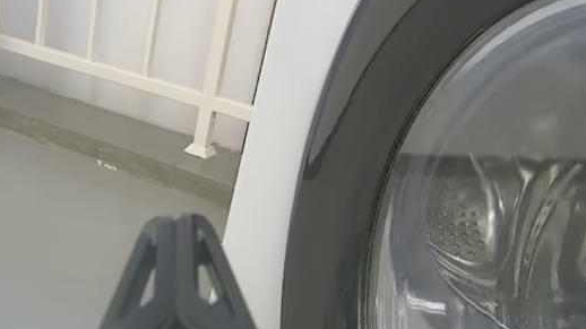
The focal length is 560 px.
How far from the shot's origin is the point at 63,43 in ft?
4.308

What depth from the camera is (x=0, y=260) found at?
2.879ft

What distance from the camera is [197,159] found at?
4.085 feet

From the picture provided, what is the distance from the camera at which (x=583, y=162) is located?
438mm

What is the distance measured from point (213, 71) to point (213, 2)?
153mm

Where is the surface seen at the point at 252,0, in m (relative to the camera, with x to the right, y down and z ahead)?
(-0.083, -0.345, 1.166)

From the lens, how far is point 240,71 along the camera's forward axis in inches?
47.91

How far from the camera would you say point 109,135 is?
4.186 ft

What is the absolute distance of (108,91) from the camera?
136.9 centimetres

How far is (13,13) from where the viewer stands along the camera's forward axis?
4.295ft

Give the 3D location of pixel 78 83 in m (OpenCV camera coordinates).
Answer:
(-0.554, -0.209, 1.381)

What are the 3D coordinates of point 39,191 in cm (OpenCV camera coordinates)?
(-52.8, 6.1, 110.7)

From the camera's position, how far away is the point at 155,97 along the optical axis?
4.407 feet
